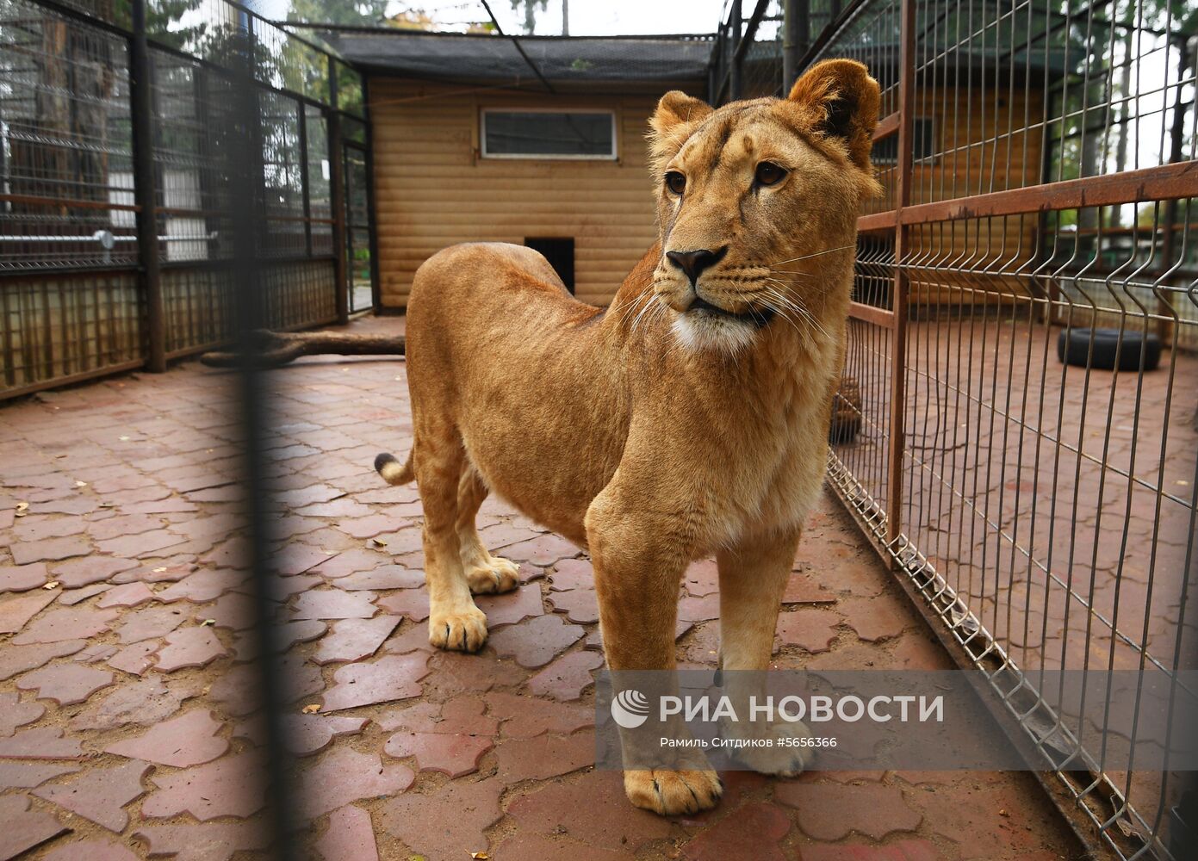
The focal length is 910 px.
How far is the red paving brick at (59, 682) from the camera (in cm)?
318.2
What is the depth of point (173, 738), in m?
2.820
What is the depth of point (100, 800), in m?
2.566
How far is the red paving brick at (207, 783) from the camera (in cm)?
257.4
